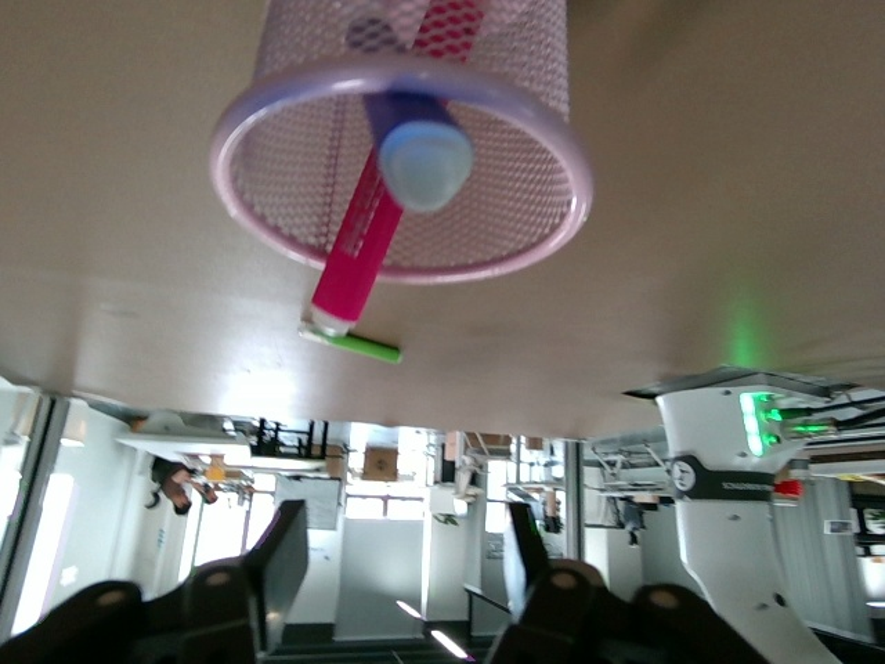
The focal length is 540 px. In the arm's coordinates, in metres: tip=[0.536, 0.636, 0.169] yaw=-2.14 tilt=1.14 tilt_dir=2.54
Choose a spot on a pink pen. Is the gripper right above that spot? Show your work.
Pink pen: pixel (374, 215)
Going straight down, the gripper lands at: (439, 79)
Error right in the picture: about -0.012 m
Error up in the picture: about 0.054 m (as if seen from straight overhead; perspective puts the point's pixel below the landing spot)
Picture right, in the arm's axes = (cos(yaw), sin(yaw)) = (cos(-2.14), sin(-2.14)) = (-0.539, -0.842)
Picture up, in the arm's axes = (-sin(yaw), cos(yaw)) = (0.842, -0.539)
Move = error right * picture right + error up * picture up = -0.012 * (-0.539, -0.842) + 0.054 * (0.842, -0.539) = (0.052, -0.019) m
Target = tip + move = (0.536, 0.636) + (0.052, -0.019) = (0.588, 0.617) m
Length of the move = sqrt(0.052^2 + (-0.019)^2) = 0.055 m
Lined up (within 0.02 m)? 0.055 >= 0.02, so no
